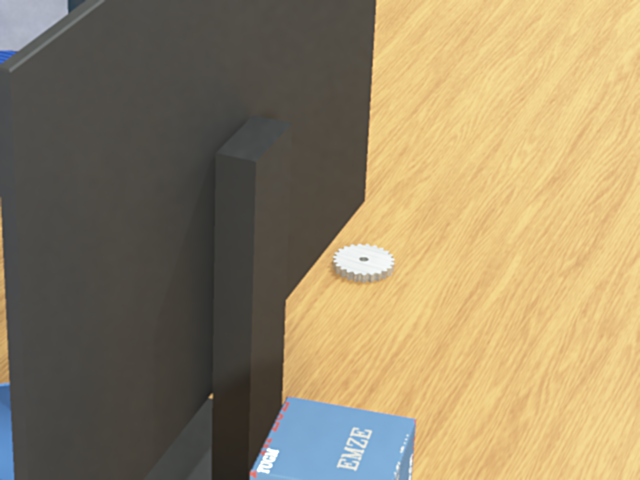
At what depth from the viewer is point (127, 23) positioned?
944 mm

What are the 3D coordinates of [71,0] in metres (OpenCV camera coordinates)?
(-0.351, -0.338, 2.700)

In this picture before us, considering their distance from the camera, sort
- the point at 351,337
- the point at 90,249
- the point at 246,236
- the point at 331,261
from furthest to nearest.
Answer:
1. the point at 331,261
2. the point at 351,337
3. the point at 246,236
4. the point at 90,249

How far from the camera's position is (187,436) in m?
1.312

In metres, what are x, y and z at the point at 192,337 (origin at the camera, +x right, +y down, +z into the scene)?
(-0.075, 0.057, 1.124)

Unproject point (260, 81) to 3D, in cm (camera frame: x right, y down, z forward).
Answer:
(-3.6, -9.5, 114.0)

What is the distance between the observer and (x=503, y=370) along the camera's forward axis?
1417 mm

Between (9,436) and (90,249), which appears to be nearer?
(90,249)

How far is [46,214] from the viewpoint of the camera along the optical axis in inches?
35.58

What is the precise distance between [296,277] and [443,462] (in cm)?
16.5

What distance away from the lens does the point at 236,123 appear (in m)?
1.117

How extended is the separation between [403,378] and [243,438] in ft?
0.816

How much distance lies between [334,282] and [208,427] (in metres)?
0.236

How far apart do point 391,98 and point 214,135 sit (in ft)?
2.457

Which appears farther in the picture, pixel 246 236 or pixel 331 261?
pixel 331 261

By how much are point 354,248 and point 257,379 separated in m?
0.397

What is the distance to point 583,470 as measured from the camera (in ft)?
4.305

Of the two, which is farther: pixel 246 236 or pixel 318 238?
pixel 318 238

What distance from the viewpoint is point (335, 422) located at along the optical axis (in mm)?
1026

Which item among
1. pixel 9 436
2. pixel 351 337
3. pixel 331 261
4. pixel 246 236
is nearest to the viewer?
pixel 246 236

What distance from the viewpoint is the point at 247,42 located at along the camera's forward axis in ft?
3.629

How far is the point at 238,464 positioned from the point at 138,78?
31.5cm

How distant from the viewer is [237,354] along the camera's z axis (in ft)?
3.779
